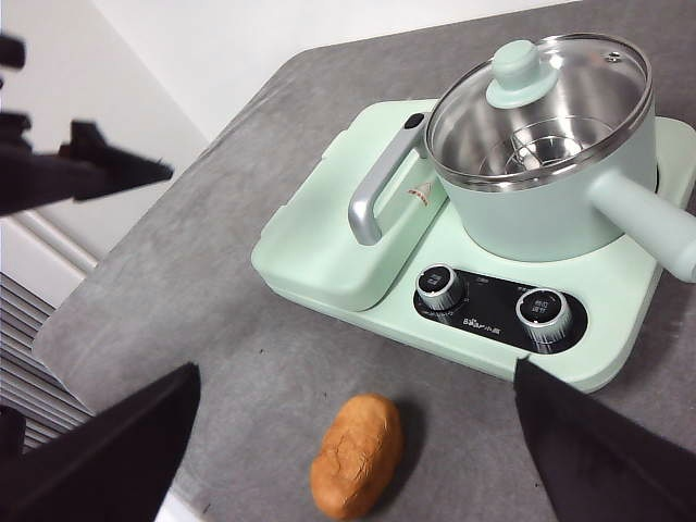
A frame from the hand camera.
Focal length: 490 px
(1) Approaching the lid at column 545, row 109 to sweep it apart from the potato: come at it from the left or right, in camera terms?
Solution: Left.
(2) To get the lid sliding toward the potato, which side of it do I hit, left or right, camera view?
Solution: Right.
